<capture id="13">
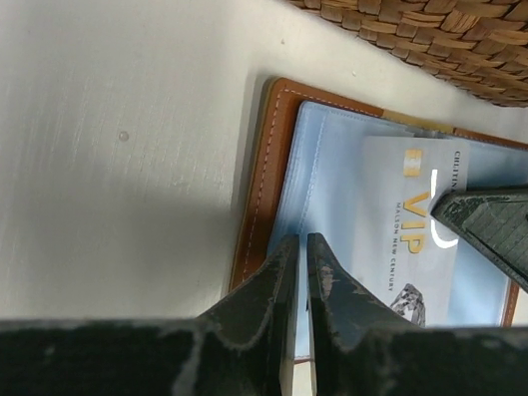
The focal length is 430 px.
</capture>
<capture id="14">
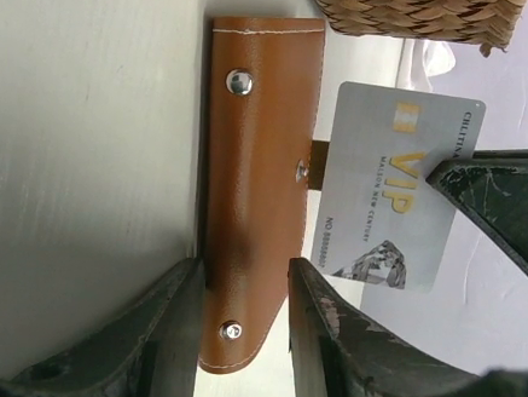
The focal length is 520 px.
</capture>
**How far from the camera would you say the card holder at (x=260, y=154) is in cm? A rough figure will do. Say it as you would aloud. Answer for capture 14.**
Fourteen centimetres

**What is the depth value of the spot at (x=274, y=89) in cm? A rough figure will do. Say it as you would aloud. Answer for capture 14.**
Fourteen centimetres

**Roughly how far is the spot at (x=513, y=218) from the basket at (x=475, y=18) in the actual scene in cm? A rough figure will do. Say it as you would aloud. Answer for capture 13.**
Nine centimetres

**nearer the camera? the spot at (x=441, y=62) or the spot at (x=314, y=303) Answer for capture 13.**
The spot at (x=314, y=303)

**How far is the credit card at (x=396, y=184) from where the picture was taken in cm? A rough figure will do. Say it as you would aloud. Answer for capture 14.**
Twenty-one centimetres

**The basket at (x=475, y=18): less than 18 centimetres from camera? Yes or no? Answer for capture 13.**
Yes

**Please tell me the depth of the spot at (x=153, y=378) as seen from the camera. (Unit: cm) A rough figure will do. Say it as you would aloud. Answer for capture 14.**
Eight centimetres

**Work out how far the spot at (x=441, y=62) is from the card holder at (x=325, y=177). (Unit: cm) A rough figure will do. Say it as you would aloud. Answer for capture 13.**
Six centimetres

